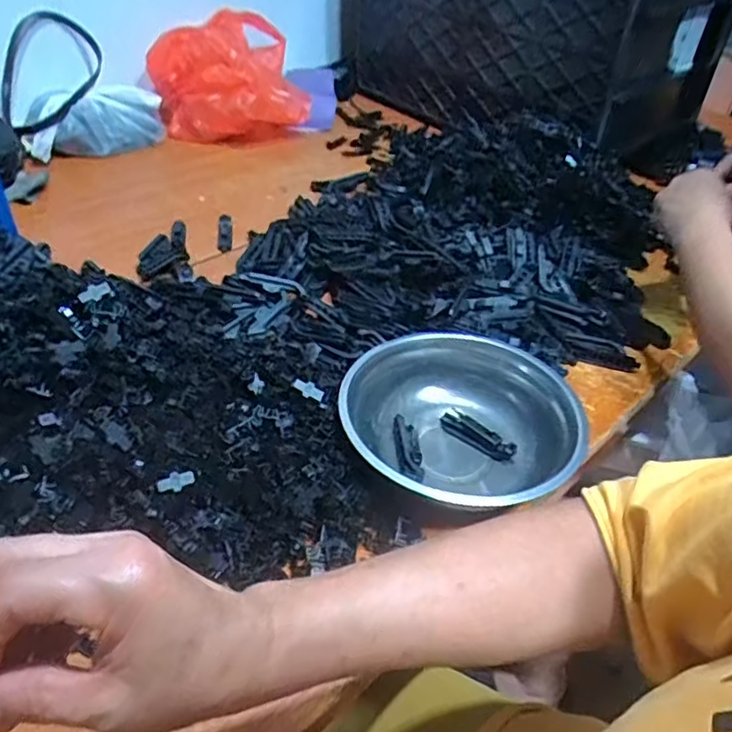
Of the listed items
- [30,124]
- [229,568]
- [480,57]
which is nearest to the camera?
[229,568]

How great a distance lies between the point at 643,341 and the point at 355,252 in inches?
13.97

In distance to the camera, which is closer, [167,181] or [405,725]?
[405,725]

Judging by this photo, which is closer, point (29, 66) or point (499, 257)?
point (499, 257)

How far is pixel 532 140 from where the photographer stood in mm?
935

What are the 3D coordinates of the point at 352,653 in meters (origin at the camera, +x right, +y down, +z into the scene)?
(-0.006, 0.131, 0.284)

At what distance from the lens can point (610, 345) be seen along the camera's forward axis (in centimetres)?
69.5

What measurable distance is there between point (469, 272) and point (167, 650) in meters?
0.588

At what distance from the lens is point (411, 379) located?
1.967 ft

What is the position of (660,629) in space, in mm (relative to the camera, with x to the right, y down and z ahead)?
(142, 128, 302)

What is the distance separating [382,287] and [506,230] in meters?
0.203

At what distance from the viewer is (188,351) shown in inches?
21.52

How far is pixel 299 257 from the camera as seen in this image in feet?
2.388

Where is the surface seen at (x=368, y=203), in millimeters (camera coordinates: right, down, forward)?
(4, -241, 919)

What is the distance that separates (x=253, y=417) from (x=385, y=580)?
0.774 ft

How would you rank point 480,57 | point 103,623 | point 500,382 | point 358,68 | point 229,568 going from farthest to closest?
1. point 358,68
2. point 480,57
3. point 500,382
4. point 229,568
5. point 103,623

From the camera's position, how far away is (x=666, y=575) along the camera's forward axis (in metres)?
0.289

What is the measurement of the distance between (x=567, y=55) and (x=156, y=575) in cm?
108.2

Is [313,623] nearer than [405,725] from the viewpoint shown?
Yes

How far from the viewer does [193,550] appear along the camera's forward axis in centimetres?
44.5

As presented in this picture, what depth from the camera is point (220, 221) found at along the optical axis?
85.7cm

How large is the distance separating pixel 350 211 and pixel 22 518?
61.6cm

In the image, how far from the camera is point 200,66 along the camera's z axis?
105.2 centimetres
